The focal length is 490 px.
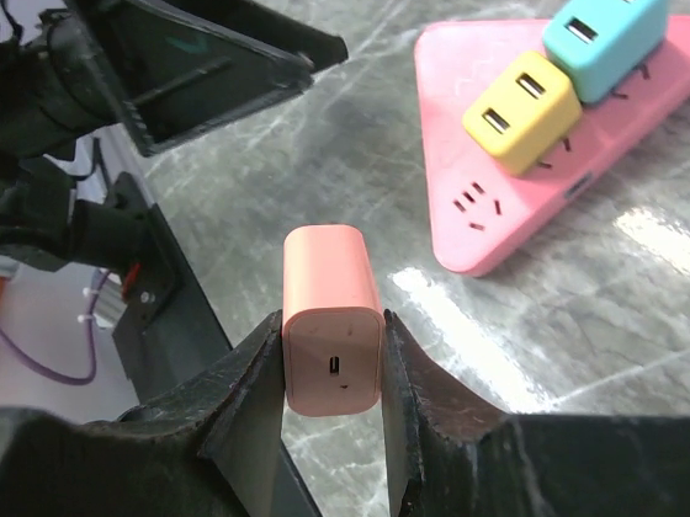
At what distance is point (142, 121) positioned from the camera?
22.4 cm

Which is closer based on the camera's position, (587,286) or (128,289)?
(587,286)

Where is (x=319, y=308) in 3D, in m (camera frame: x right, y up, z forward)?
(-0.006, -0.012, 0.122)

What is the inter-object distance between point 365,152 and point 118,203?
0.334 meters

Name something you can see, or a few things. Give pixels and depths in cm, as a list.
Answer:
- yellow cube [521,113]: 18.8 cm
- plug [332,304]: 12.2 cm
- teal cube [608,15]: 17.3 cm
- power strip [441,107]: 25.4 cm

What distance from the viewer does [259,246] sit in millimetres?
392

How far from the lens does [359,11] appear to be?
0.375 meters

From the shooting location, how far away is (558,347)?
233mm

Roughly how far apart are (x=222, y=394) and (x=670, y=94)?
22.0 cm

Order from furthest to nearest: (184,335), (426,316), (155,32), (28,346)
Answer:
(28,346) > (184,335) > (426,316) > (155,32)

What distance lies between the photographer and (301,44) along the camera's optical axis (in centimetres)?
29.3

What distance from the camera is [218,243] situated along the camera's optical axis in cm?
42.8

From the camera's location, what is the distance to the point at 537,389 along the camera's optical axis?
236 mm

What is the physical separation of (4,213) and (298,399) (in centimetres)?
39.7

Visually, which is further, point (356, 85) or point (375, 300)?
point (356, 85)

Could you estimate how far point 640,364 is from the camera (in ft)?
0.690

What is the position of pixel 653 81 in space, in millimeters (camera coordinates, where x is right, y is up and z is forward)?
(132, 75, 204)

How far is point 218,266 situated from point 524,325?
0.268 metres
